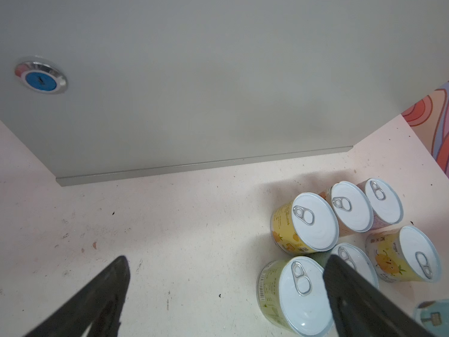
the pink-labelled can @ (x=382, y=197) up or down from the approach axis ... down
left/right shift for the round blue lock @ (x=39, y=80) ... left 4.9 in
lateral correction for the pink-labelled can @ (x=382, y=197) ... right 10.6 in
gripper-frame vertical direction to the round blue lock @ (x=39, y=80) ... up
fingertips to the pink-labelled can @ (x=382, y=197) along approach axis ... 8.3 in
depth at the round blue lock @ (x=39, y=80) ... 5.4 in
